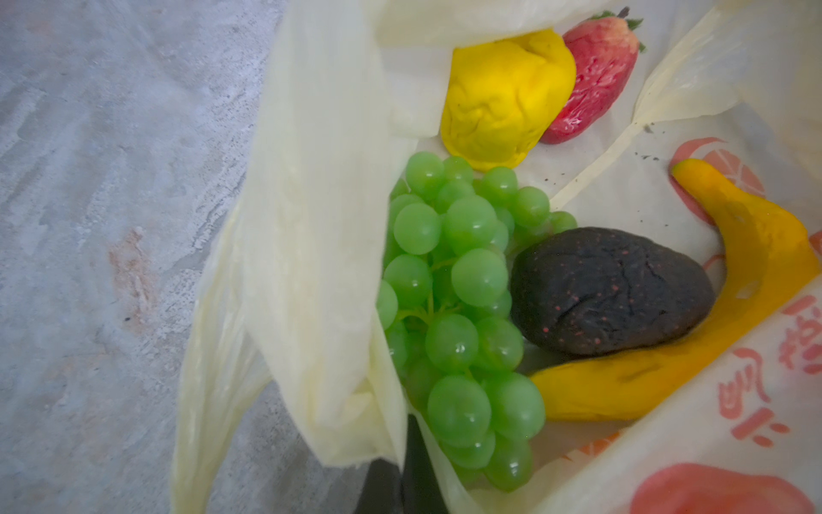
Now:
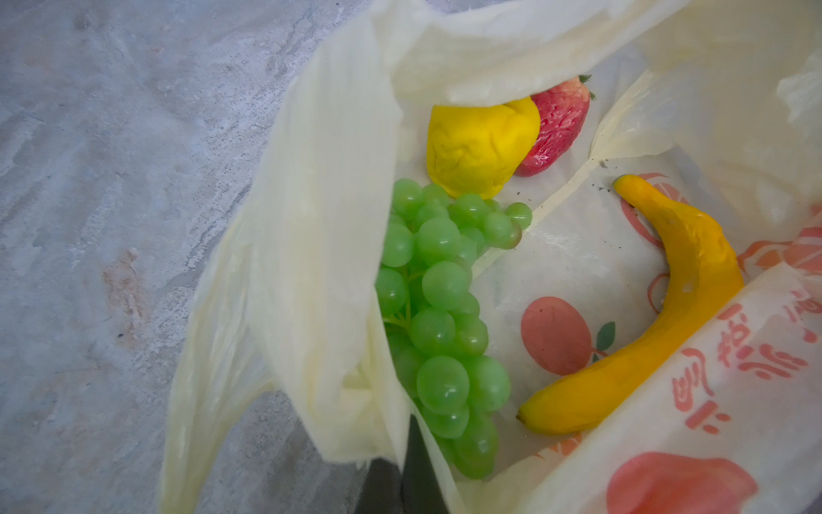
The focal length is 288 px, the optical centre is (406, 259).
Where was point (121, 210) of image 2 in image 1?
[126, 187]
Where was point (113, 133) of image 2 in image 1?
[116, 104]
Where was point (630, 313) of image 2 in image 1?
hidden
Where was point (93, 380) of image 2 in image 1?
[101, 365]
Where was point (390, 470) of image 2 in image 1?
on the gripper
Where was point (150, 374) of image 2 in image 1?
[158, 360]
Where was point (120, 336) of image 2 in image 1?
[127, 319]
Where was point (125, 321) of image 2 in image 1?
[132, 304]
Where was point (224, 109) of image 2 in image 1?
[230, 76]
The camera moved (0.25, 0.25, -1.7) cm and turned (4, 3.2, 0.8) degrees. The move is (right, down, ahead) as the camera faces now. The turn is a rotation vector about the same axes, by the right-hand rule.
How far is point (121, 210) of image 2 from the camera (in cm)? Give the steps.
Match in image 1: (126, 187)
Lens distortion: small
Corrected for the turn = (126, 187) rotated by (-4, -3.2, -0.8) degrees = (97, 209)
Parallax in x = 97 - 121 = -24 px
Pixels from centre = 97 - 406 = -309 px
Depth = (focal length * move right - pixels from centre * move ahead) / parallax = (288 * 0.25 - (-309) * (-1.7)) / (-24) = (72 - 525.3) / (-24) = -453.3 / (-24) = 18.9 cm
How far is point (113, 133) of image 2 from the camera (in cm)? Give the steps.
Match in image 1: (116, 104)
Lens distortion: small, but non-square pixels can throw off triangulation
Depth by eye ≈ 20.4 cm
